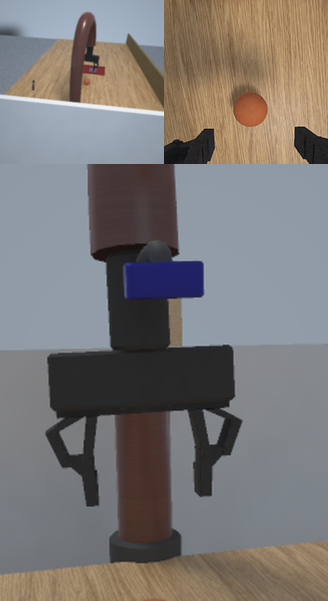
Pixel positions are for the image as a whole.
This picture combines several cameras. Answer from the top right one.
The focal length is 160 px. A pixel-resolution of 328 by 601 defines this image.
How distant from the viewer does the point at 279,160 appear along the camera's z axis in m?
0.287

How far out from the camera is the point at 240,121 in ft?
0.779

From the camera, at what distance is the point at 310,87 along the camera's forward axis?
0.280 metres

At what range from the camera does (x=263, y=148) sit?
286 mm

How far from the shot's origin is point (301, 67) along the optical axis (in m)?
0.279

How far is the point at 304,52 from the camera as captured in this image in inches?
10.94

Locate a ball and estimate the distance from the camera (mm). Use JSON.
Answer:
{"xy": [250, 109], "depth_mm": 228}

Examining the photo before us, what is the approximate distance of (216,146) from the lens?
0.286m
